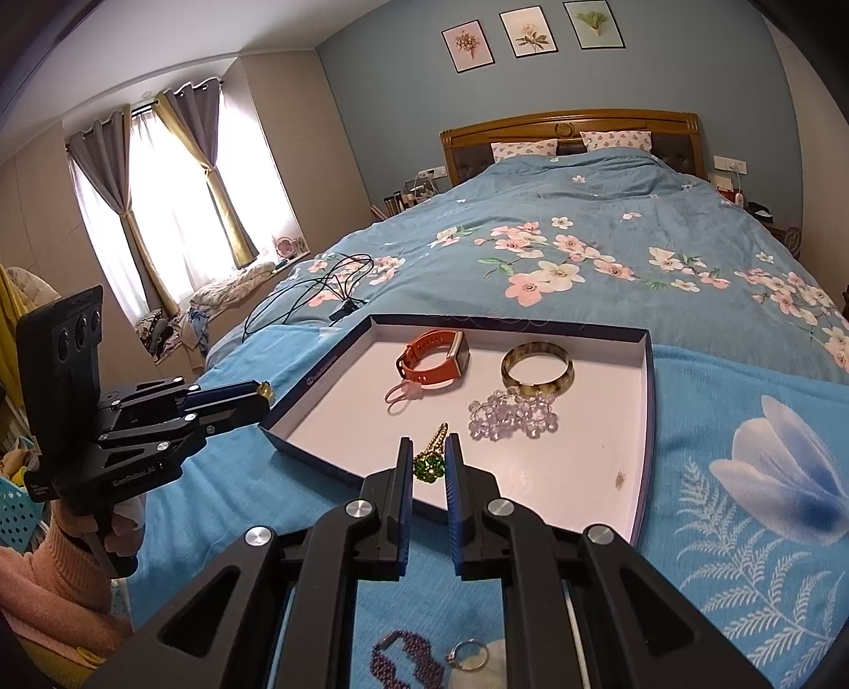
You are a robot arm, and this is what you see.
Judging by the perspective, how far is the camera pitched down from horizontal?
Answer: 32°
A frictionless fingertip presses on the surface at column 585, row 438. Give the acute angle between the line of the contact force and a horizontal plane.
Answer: 90°
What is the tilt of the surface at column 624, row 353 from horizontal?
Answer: 63°
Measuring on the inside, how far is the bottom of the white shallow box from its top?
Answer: 24 millimeters
